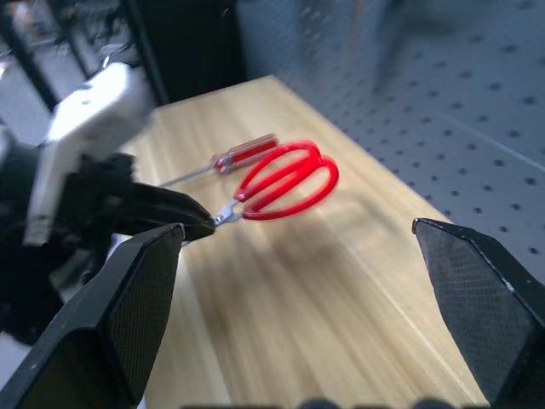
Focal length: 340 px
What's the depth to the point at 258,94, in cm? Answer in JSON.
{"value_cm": 54.5}

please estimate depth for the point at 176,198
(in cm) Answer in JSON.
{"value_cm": 24.1}

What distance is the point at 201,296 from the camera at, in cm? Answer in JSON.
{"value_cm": 27.8}

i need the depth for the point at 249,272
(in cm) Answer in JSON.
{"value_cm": 29.0}

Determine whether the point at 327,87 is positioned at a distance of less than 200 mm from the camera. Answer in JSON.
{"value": false}

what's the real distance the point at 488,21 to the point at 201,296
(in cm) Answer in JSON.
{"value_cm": 28.0}

